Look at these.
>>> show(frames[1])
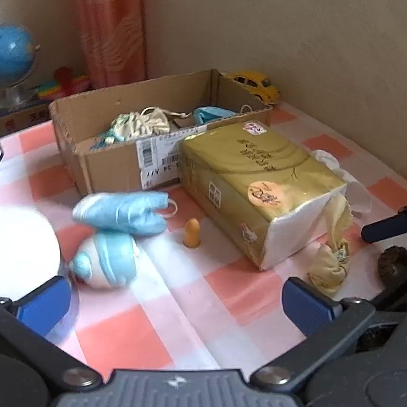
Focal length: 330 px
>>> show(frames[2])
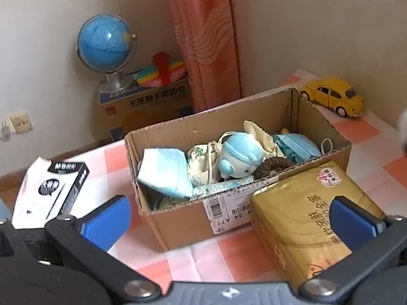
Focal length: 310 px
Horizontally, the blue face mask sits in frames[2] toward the right.
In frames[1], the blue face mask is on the left.
